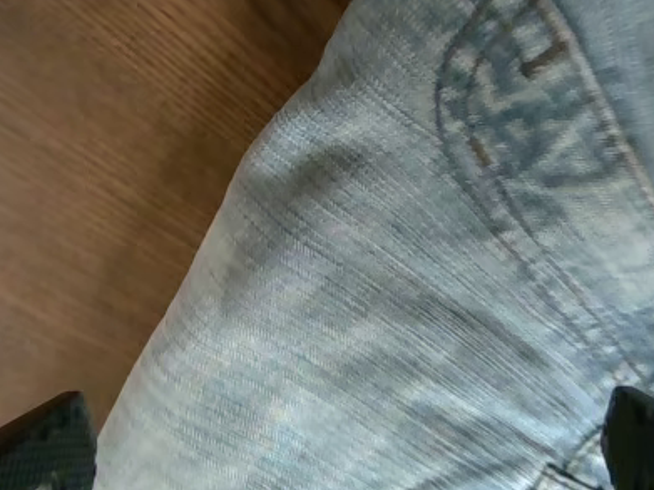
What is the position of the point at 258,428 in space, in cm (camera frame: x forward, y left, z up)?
(14.1, 1.7, -4.7)

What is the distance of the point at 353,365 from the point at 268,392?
23 millimetres

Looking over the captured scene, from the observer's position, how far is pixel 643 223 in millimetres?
120

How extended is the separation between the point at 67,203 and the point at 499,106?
0.109 metres

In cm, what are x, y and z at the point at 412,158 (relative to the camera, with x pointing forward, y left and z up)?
(11.5, -1.8, 1.9)

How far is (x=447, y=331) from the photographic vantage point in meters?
0.142

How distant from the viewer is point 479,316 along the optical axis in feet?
0.468

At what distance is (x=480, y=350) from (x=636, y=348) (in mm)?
50

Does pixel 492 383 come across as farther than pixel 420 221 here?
Yes

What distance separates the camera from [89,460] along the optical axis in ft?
0.322

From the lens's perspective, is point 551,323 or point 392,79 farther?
point 551,323

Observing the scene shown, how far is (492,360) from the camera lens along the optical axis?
14.9cm

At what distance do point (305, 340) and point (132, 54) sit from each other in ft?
0.269

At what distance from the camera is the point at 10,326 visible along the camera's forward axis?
0.153 m

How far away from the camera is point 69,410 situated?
9.1cm

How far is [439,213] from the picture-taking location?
12.4 centimetres

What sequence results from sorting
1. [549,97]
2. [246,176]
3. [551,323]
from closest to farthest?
[549,97], [246,176], [551,323]

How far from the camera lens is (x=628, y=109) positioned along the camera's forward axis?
0.105 meters

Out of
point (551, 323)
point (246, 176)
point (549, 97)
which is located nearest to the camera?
point (549, 97)

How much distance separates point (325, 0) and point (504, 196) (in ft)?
0.221

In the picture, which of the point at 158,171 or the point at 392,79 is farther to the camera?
the point at 158,171

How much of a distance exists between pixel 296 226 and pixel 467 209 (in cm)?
3.9

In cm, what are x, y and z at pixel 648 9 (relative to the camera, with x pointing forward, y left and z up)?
(9.5, -5.9, 4.4)
